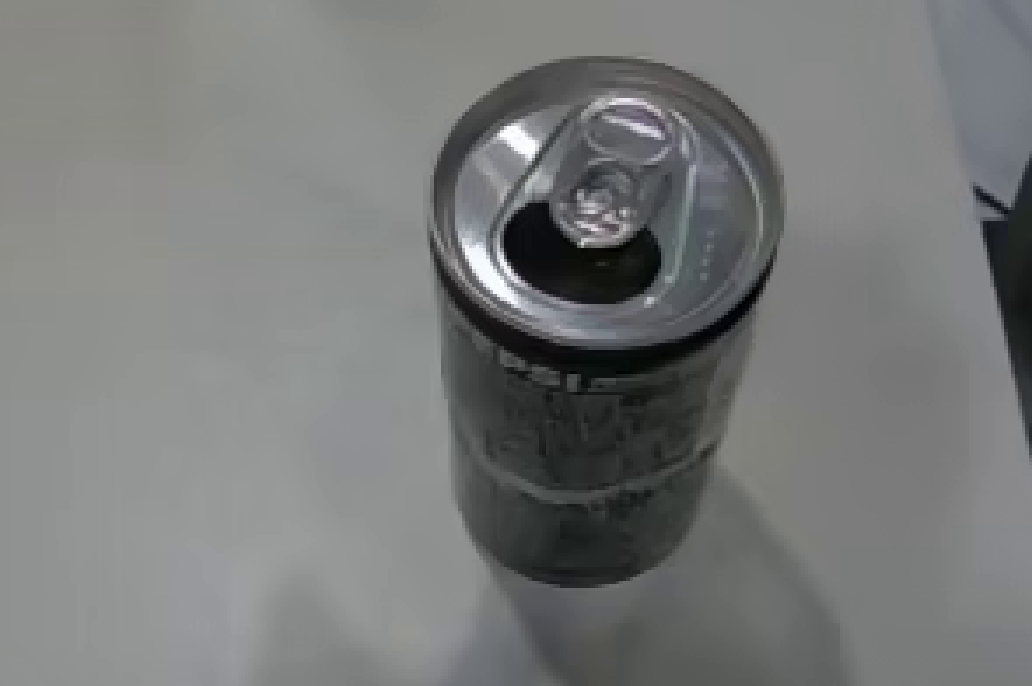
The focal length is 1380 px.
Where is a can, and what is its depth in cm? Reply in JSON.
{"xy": [603, 320], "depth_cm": 19.7}
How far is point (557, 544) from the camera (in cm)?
26.3
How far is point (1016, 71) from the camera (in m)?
1.253
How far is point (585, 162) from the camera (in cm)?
20.7
